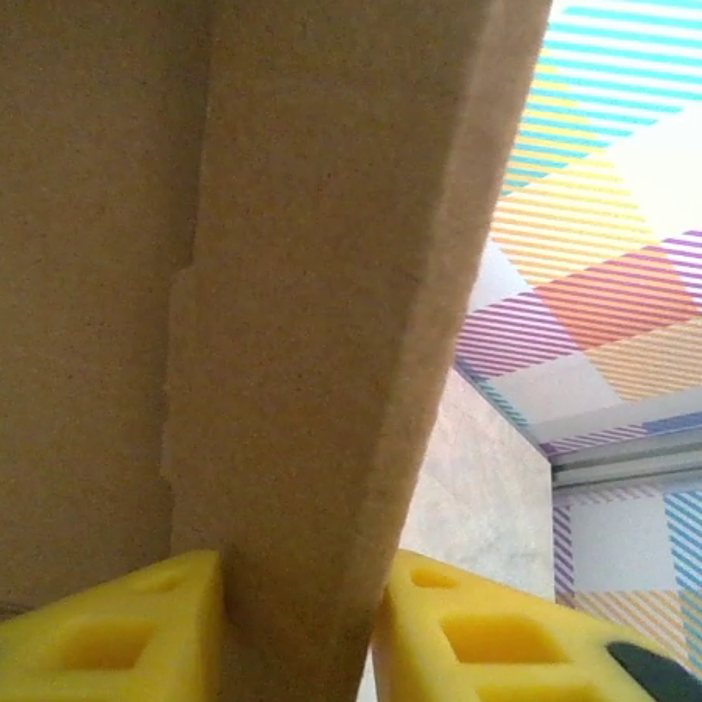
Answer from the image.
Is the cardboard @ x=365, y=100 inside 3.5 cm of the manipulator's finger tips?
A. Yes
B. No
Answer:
B
